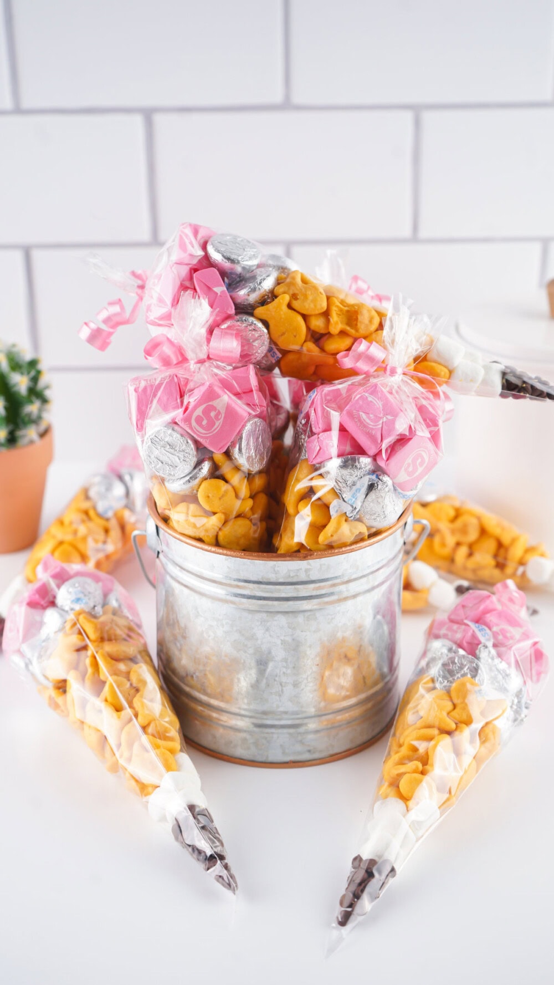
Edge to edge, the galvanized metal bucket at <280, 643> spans 0.104 meters.
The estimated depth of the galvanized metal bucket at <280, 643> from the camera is 0.554 meters.
